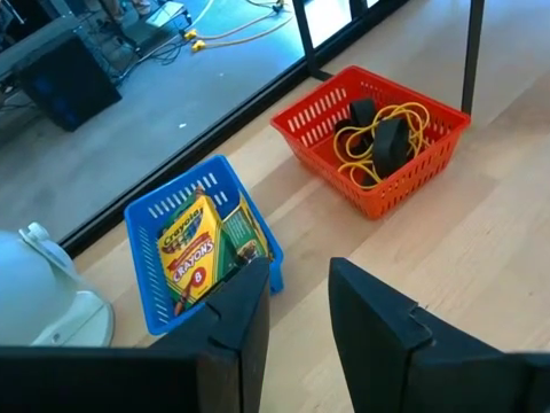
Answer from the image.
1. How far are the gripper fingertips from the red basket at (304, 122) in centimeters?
Close to 31.4 cm.
